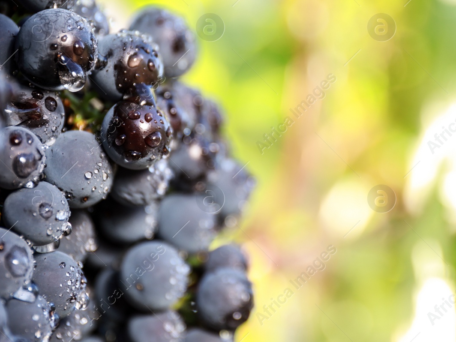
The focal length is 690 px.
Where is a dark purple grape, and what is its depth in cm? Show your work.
Position in the image: (56, 49)
Edge pixels: (37, 13), (78, 90)
Span in the image = sqrt((78 - 37)**2 + (90 - 13)**2) = 87 px
Actual span ~ 1.7 cm
Depth = focal length * actual span / span in the image = 690 * 1.7 / 87 = 13.5 cm
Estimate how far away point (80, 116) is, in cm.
15.5
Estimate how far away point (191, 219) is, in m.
0.180
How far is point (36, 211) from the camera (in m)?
0.133
